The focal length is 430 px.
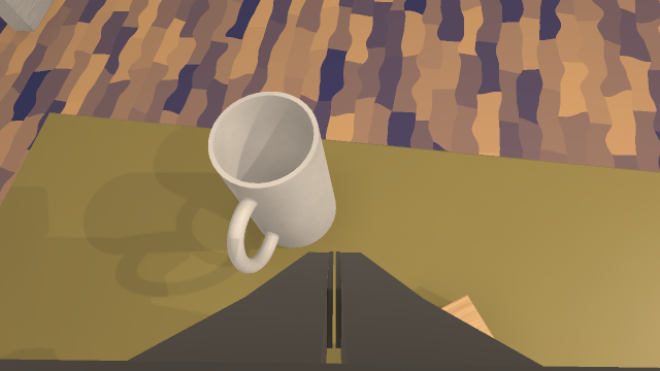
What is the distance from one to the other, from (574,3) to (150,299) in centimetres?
155.2

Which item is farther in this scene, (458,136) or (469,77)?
(469,77)

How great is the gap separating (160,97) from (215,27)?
0.324m

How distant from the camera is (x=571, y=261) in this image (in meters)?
0.314

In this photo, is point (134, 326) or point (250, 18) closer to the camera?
point (134, 326)

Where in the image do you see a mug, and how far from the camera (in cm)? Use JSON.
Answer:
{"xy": [267, 155], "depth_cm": 32.7}

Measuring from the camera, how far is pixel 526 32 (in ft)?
4.440

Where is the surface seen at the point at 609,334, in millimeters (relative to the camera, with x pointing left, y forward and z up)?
(-189, 291, -100)

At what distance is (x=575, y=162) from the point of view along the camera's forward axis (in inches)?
45.26

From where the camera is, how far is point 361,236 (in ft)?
1.110

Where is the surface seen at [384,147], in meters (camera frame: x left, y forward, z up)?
(-0.046, 0.370, 0.032)

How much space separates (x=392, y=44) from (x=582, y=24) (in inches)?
23.20

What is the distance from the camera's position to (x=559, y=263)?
314mm

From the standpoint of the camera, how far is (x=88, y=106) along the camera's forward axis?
1.406 m

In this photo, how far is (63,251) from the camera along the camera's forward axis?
0.359 m

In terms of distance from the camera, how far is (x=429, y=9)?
1435 mm

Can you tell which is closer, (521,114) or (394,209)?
(394,209)

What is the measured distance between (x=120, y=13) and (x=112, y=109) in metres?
0.436
